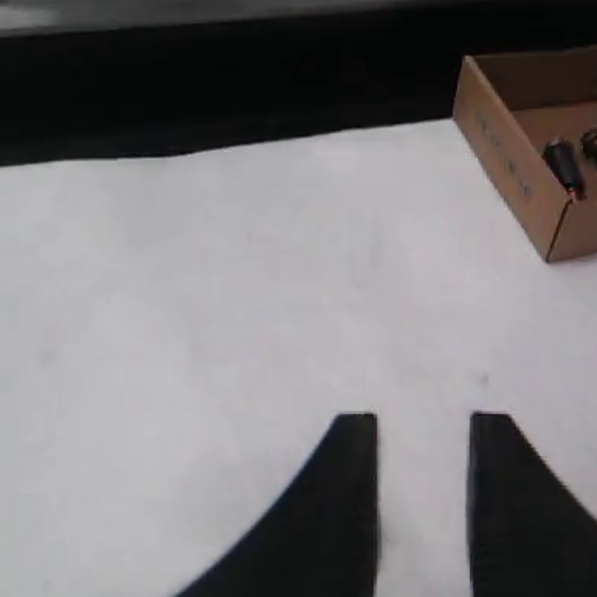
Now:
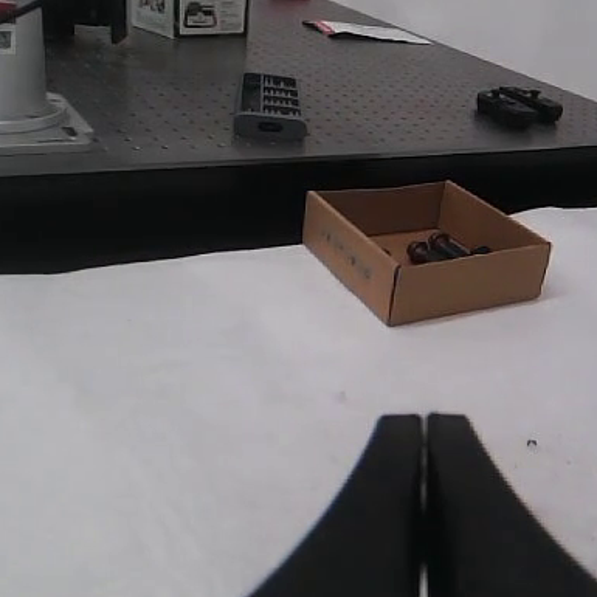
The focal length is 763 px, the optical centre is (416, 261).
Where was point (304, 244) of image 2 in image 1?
[454, 119]
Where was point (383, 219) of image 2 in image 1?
[554, 89]
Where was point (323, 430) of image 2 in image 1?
[458, 430]
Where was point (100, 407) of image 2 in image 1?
[210, 372]
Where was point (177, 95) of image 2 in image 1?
out of view
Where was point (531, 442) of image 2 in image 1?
out of view
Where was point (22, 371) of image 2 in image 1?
[129, 310]
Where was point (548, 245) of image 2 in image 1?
out of view
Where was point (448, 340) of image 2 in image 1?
out of view
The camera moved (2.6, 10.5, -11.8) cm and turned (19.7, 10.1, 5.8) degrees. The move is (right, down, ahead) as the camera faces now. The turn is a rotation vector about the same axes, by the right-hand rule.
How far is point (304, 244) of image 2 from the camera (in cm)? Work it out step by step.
Match in image 1: (454, 119)
Lens distortion: small
With the camera's turn undone = (454, 119) rotated by (-19.7, -10.1, -5.8) degrees = (317, 388)
Parallax in y = 388 - 244 = 144 px
Pixels from centre = 388 - 261 = 127 px
Depth = (focal length × move down - pixels from centre × move ahead) / parallax = (763 × 10.5 - 127 × (-11.8)) / 144 = (8011.5 - (-1498.6)) / 144 = 9510.1 / 144 = 66.0 cm
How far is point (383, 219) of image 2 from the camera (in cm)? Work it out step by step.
Match in image 1: (554, 89)
Lens distortion: small
With the camera's turn undone = (554, 89) rotated by (-19.7, -10.1, -5.8) degrees = (411, 350)
Parallax in y = 350 - 219 = 131 px
Pixels from centre = 350 - 261 = 89 px
Depth = (focal length × move down - pixels from centre × move ahead) / parallax = (763 × 10.5 - 89 × (-11.8)) / 131 = (8011.5 - (-1050.2)) / 131 = 9061.7 / 131 = 69.2 cm
